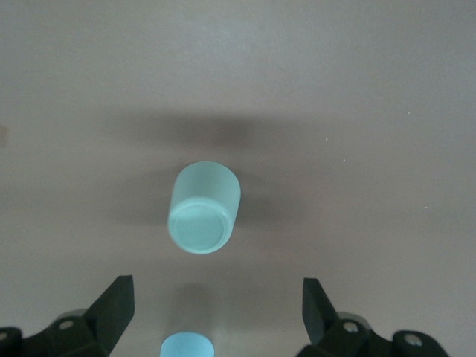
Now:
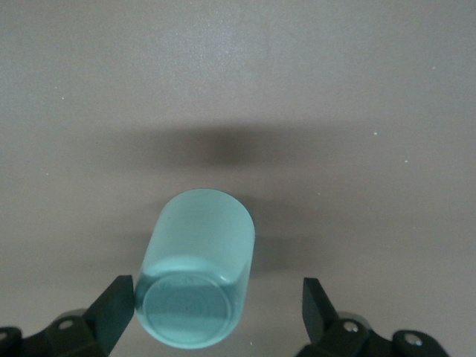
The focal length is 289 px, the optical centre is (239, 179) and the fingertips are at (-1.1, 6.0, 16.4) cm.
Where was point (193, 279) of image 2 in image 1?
[206, 210]
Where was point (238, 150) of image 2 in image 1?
[238, 136]
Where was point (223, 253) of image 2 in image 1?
[224, 200]
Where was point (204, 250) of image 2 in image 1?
[213, 196]
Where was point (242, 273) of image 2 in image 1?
[233, 213]
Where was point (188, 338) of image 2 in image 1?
[198, 245]
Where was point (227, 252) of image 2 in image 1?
[226, 200]
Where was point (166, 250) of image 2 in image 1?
[191, 193]
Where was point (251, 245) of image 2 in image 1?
[239, 202]
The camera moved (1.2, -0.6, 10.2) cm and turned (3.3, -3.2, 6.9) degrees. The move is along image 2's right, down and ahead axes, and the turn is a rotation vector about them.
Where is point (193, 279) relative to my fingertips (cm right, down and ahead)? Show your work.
Match in image 1: (206, 210)
Lens distortion: small
With the camera's turn undone = (206, 210) rotated by (-3.3, 3.2, -6.9) degrees = (227, 230)
Disparity in y = 230 - 279 = -49 px
Pixels from centre = 230 - 179 = 51 px
Depth = (focal length · move down - pixels from centre · move ahead) / disparity = (289 · (-0.6) - 51 · 10.2) / (-49) = (-173.4 - 520.2) / (-49) = -693.6 / (-49) = 14.2 cm
Right of the camera = (x - centre x) · depth / focal length = (193 - 239) · 14.2 / 289 = -2.3 cm
Down from the camera = (y - centre y) · depth / focal length = (279 - 179) · 14.2 / 289 = 4.9 cm
From the fingertips = (right, down, depth) - fingertips = (-2.3, 4.9, 14.2) - (-1.1, 6.0, 16.4) = (-1.2, -1.1, -2.2) cm
Between the fingers? maybe
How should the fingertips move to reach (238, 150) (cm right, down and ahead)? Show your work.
Match in image 1: (238, 136)
Lens distortion: small, but the point shifts too little to triangulate reliably
Depth ≈ 20.4 cm
Right of the camera = (x - centre x) · depth / focal length = (238 - 239) · 20.4 / 289 = -0.1 cm
Down from the camera = (y - centre y) · depth / focal length = (150 - 179) · 20.4 / 289 = -2.0 cm
From the fingertips = (right, down, depth) - fingertips = (-0.1, -2.0, 20.4) - (-1.1, 6.0, 16.4) = (1.0, -8.0, 4.0) cm
Between the fingers? no
